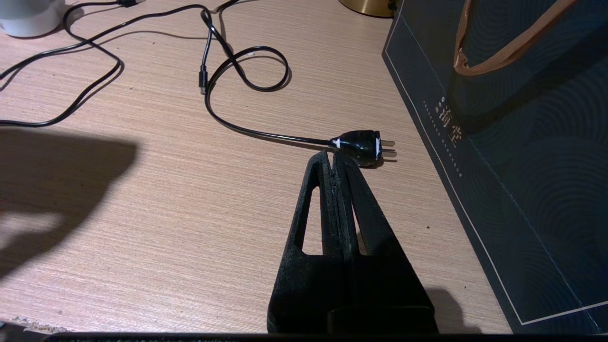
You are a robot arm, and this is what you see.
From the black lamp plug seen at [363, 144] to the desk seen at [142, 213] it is 18 cm.
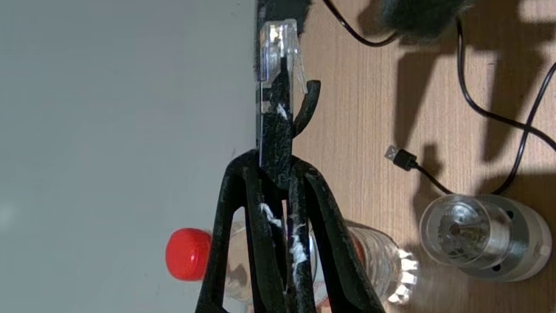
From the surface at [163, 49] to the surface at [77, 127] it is 14 cm.
